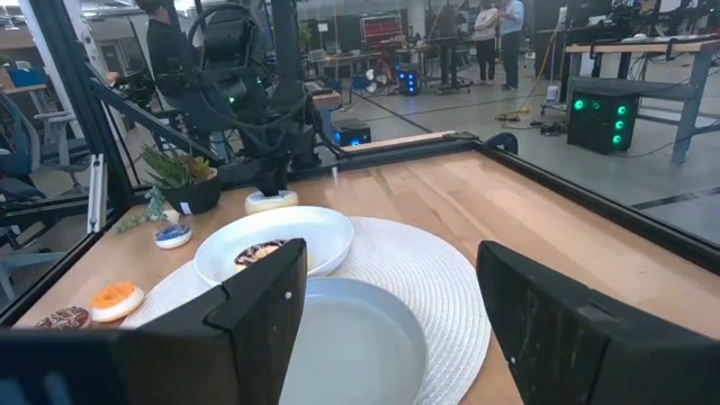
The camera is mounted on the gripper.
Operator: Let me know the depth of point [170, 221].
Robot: 615 millimetres
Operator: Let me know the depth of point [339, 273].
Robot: 412 millimetres
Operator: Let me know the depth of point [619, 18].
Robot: 3401 millimetres
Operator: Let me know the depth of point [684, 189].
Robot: 2414 millimetres
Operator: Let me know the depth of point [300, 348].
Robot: 312 millimetres
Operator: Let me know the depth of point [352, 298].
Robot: 350 millimetres
